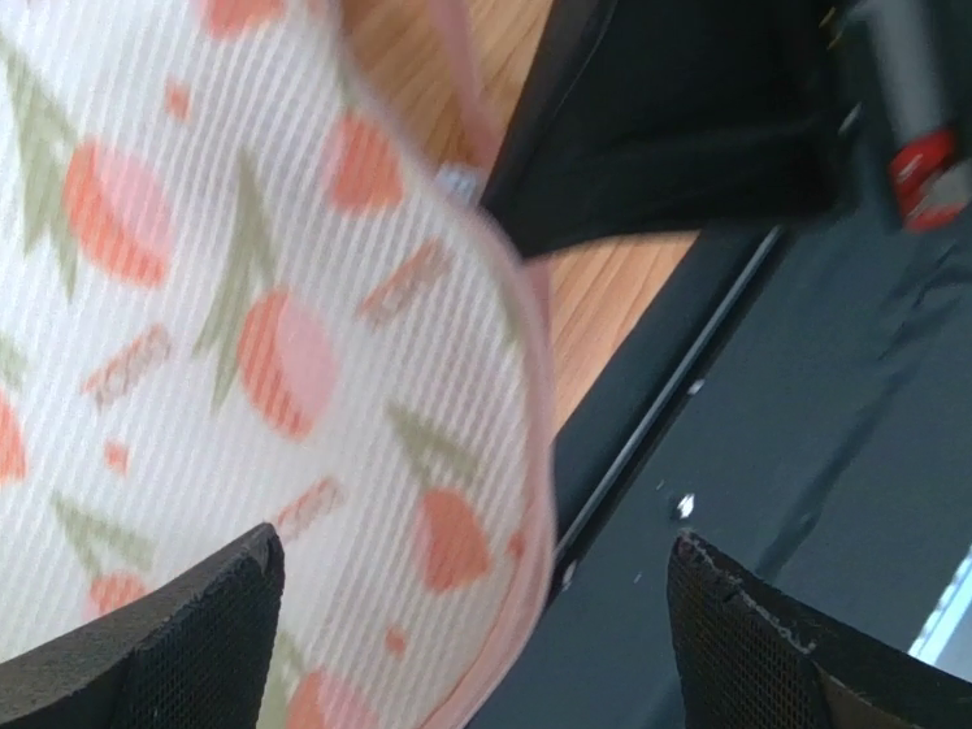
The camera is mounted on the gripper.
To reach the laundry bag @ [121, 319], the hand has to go left.
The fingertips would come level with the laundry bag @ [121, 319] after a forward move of 2.3 inches.
